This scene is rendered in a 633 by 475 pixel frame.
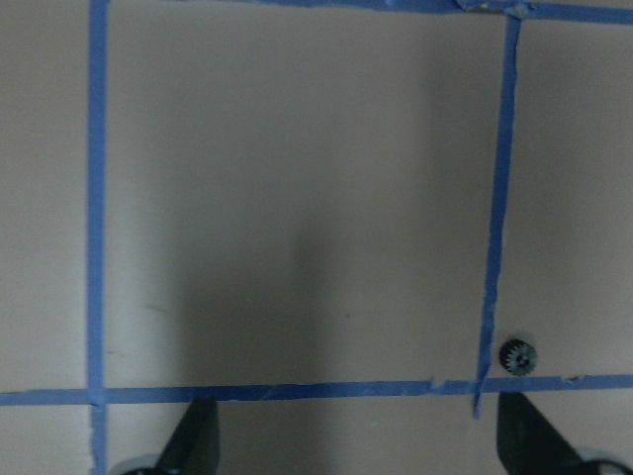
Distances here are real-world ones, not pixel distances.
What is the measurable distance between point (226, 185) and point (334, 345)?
0.398ft

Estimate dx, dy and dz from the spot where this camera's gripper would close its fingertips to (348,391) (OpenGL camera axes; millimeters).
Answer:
(7, -41, -136)

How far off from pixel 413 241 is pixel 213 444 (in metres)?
0.186

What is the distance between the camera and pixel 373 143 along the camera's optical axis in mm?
281

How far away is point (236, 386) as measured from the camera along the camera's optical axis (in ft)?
0.951

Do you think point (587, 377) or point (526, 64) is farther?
point (587, 377)

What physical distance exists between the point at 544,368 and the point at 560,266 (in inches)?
2.74

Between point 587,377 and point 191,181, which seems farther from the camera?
point 587,377

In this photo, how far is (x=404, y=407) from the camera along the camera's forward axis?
0.301 m

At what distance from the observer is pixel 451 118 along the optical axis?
0.931ft

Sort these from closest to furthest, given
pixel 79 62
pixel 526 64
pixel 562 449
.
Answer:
pixel 562 449, pixel 79 62, pixel 526 64

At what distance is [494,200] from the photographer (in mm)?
292

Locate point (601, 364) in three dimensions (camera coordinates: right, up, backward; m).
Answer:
(0.193, -0.085, -0.311)

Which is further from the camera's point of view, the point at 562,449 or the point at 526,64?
the point at 526,64

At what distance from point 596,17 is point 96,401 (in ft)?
1.289

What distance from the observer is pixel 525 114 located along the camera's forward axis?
11.34 inches

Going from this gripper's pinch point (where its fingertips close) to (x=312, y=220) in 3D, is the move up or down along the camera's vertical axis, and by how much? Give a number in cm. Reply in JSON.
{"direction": "up", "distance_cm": 6.9}

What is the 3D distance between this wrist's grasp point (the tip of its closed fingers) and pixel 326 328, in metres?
0.131

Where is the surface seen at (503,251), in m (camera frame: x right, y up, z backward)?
(0.119, -0.008, -0.296)

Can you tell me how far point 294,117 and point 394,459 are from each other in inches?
9.09

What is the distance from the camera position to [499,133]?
288mm

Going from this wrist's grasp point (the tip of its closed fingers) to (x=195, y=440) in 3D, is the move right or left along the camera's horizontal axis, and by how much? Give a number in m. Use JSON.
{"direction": "left", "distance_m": 0.045}

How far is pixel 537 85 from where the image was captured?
0.941 feet

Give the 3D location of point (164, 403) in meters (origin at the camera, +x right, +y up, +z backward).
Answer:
(-0.097, -0.103, -0.287)

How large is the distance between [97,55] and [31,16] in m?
0.041

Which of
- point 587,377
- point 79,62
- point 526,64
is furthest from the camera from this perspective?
point 587,377

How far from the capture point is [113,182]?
10.65 inches
